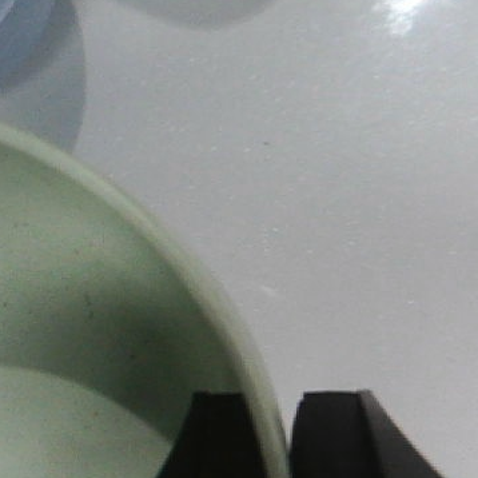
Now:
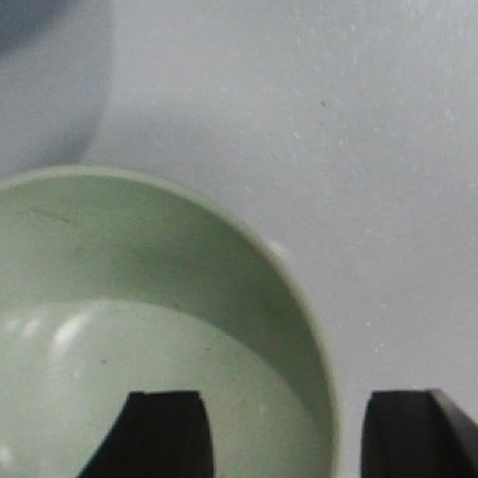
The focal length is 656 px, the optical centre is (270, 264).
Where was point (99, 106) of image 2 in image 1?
[71, 143]
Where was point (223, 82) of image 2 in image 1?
[182, 124]
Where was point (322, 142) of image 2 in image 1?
[268, 177]
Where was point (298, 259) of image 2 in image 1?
[246, 280]
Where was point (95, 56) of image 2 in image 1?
[68, 99]
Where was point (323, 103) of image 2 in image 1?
[269, 144]
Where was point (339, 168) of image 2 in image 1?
[283, 200]
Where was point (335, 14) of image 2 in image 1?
[280, 67]
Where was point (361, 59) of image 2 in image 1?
[301, 107]
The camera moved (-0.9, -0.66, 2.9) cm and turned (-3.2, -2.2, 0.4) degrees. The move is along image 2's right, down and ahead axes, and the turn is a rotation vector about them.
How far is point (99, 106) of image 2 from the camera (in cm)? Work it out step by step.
In image 1: (71, 143)
Lens distortion: small
Corrected for the turn = (71, 143) rotated by (3.2, 2.2, -0.4) degrees = (95, 108)
Parallax in x = 95 − 99 = -4 px, too small to triangulate
Estimated depth ≈ 23.5 cm
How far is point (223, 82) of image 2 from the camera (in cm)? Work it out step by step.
In image 1: (182, 124)
Lens distortion: small
Corrected for the turn = (182, 124) rotated by (3.2, 2.2, -0.4) degrees = (205, 86)
Parallax in x = 205 − 223 = -18 px
Pixels from centre = 205 − 270 = -65 px
Depth = (focal length × move right − pixels from centre × move ahead) ÷ parallax = (656 × (-0.9) − (-65) × 2.9) ÷ (-18) = (-590.4 − (-188.5)) ÷ (-18) = -401.9 ÷ (-18) = 22.3 cm
